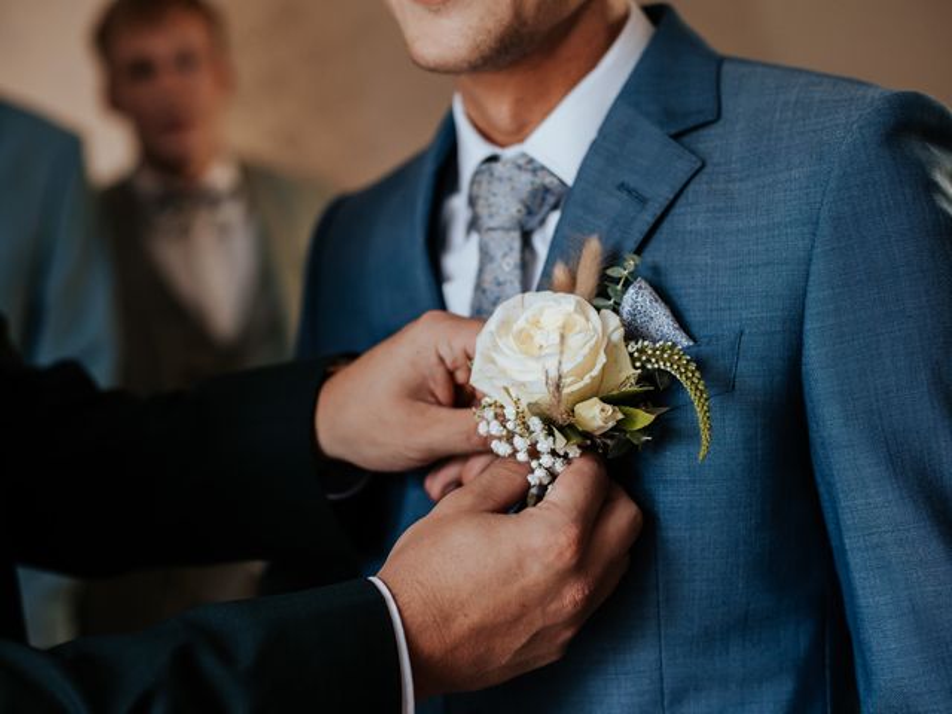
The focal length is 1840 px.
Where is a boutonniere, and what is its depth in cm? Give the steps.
Position in the image: (580, 369)
Edges: (482, 435), (667, 307)
Size in pixels = sqrt((667 - 482)^2 + (435 - 307)^2) = 225 px
Physical size: about 16.2 cm
Depth = focal length * physical size / size in pixels = 1840 * 16.2 / 225 = 132.5 cm
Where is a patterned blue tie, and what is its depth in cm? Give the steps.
Position in the image: (507, 222)
Edges: (485, 316), (524, 153)
Size in pixels = sqrt((524 - 485)^2 + (316 - 153)^2) = 168 px
Physical size: about 13.9 cm
Depth = focal length * physical size / size in pixels = 1840 * 13.9 / 168 = 152.2 cm
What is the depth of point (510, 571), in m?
1.33
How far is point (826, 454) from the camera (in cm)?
138.0
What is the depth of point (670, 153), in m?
1.46
